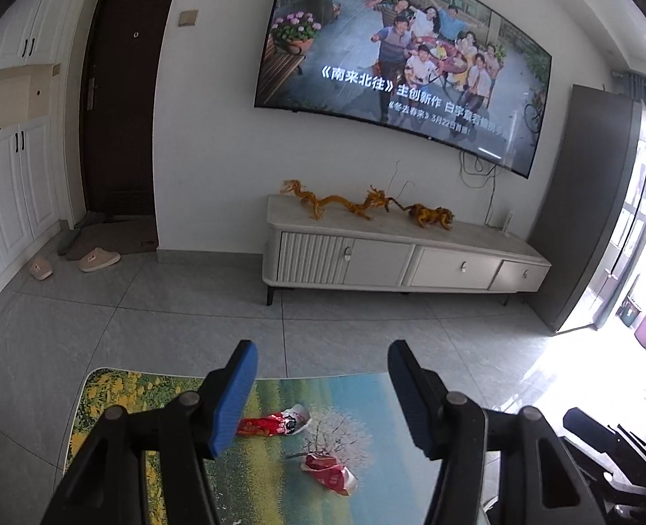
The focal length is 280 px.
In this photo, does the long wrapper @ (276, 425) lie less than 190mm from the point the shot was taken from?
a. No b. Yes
a. No
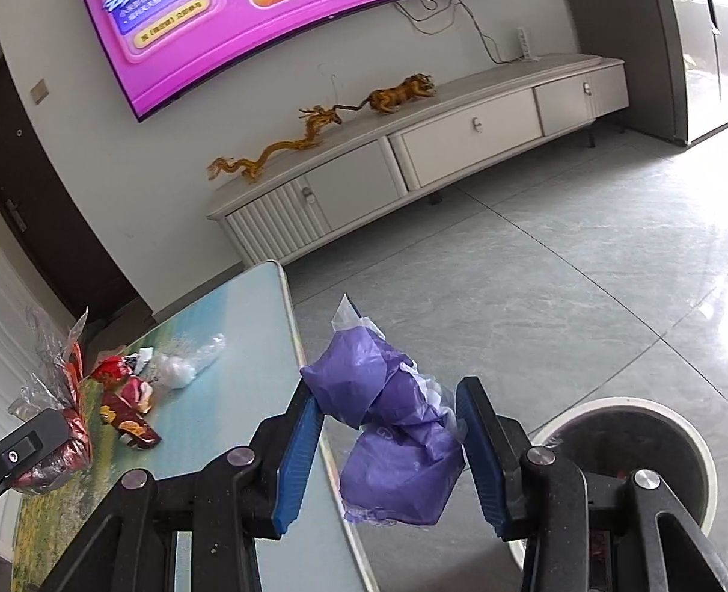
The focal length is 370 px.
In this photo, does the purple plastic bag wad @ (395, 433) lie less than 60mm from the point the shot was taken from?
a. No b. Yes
a. No
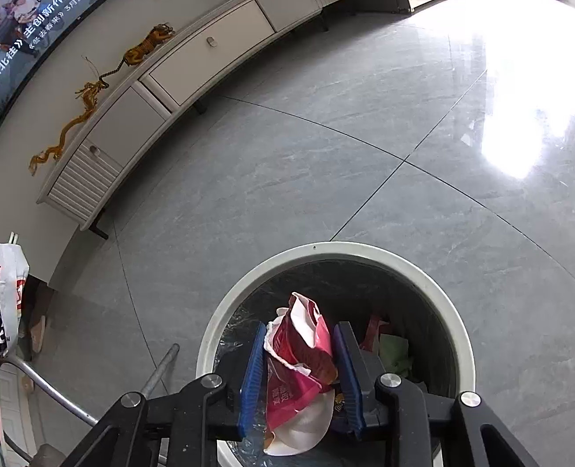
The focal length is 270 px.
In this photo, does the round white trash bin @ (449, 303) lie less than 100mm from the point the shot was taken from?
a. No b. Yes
a. No
